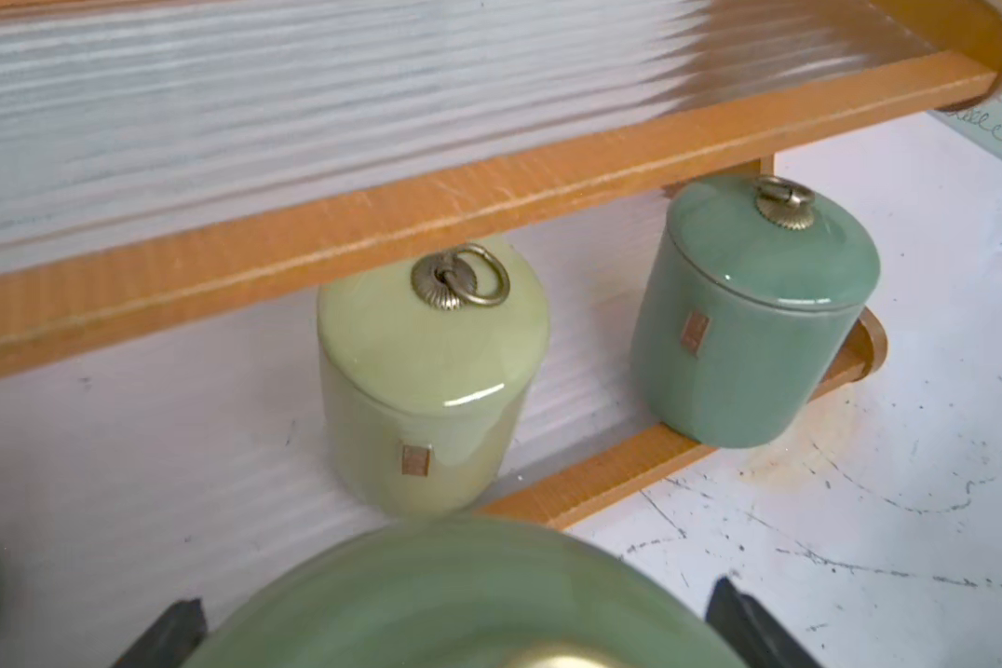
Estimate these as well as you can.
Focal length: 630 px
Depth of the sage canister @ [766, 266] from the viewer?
Roughly 23 cm.

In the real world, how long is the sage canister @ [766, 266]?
Probably 11 cm.

